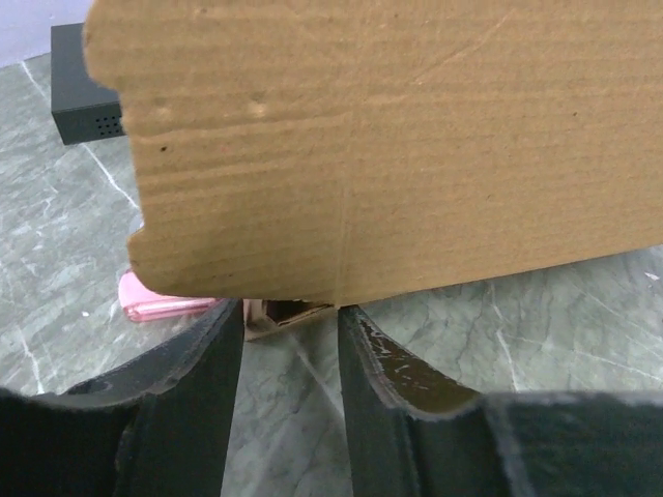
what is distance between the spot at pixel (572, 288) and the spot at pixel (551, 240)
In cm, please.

About 10.8 centimetres.

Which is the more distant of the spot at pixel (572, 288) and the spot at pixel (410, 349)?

The spot at pixel (572, 288).

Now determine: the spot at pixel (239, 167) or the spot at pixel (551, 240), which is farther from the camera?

The spot at pixel (551, 240).

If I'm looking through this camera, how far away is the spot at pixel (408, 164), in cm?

About 10.4 centimetres.

